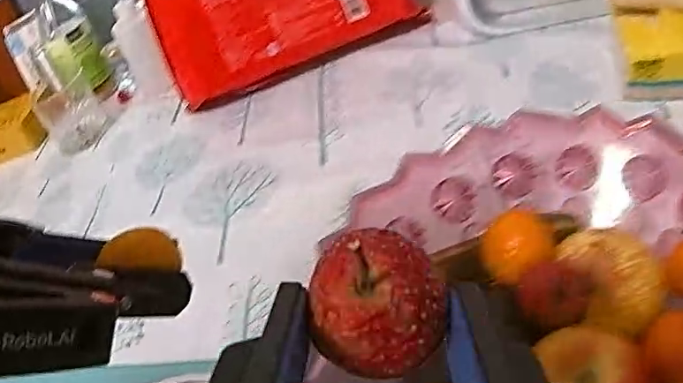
### Measuring horizontal pixel position from the image's left edge, is the red apple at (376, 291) farther from that edge than the orange at (519, 240)?
no

### If objects are stored in an array ordered by image column, with index 0 at the left, which gets the last index: the red apple or the orange at (519, 240)?
the orange

